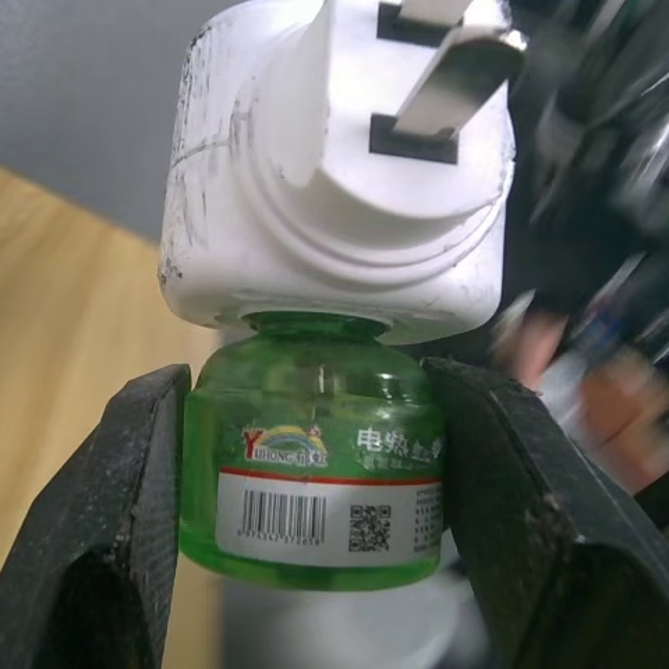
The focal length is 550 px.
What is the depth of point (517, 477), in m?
0.064
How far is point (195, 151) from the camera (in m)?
0.084
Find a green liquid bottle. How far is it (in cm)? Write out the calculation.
Pixel: (312, 466)
Opposite edges: (184, 446), (442, 456)
Size in pixels = √((442 - 184)² + (456 - 446)²) = 258 px
Physical size ≈ 3.9 cm
Depth = focal length · physical size / size in pixels = 550 · 3.9 / 258 = 8.3 cm
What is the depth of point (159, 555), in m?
0.069
